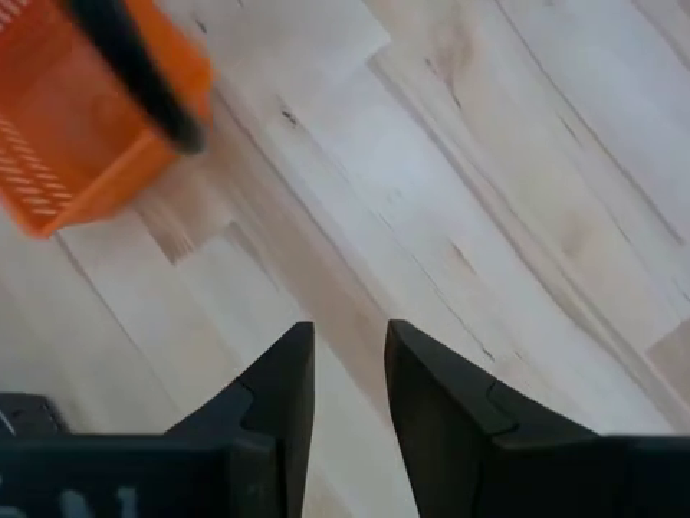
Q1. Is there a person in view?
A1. No.

Q2. Tell me the distance between the camera and the spot at pixel (x=269, y=429).
A2. Maybe 6.0 centimetres.

Q3. Based on this photo, what's the distance between the orange basket @ (x=30, y=117) and the spot at pixel (x=354, y=405)? If something is missing from the image, reply 'skip'.
A3. Roughly 24.9 centimetres in a straight line.

Q4. Tell me the distance between the camera and the spot at pixel (x=65, y=374).
A4. Its depth is about 24.8 centimetres.

